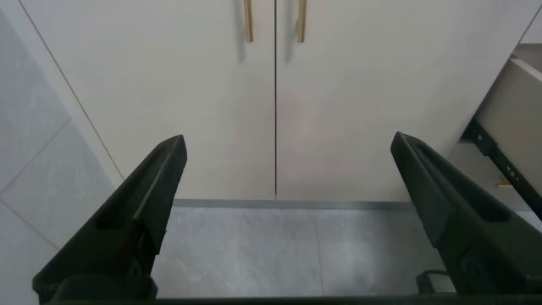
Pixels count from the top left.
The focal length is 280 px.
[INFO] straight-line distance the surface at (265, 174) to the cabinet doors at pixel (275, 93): 23 cm
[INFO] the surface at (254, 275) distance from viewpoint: 73 cm
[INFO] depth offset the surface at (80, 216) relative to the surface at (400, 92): 9 cm
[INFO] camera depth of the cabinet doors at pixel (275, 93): 54 cm
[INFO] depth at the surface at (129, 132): 61 cm
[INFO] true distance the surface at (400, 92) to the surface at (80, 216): 74 cm
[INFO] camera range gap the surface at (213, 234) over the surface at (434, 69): 32 cm
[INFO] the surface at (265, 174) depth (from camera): 70 cm
